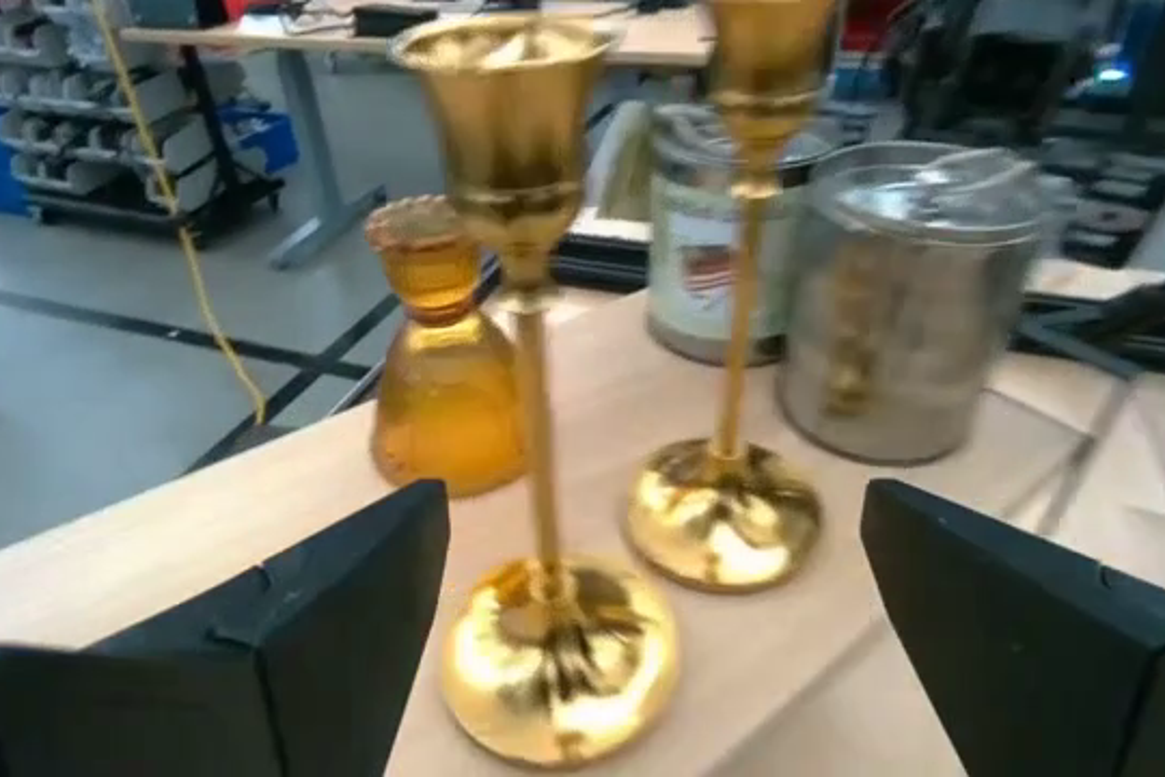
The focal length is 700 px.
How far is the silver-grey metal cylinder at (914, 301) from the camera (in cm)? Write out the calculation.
True size ≈ 7.0 cm
Opposite edges: (797, 280), (1011, 320)
Size in pixels = √((1011 - 797)² + (320 - 280)²) = 218 px
Depth = focal length × true size / size in pixels = 700 × 7.0 / 218 = 22.5 cm
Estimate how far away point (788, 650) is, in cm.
19.8
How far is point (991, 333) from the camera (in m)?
0.227
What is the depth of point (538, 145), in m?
0.103
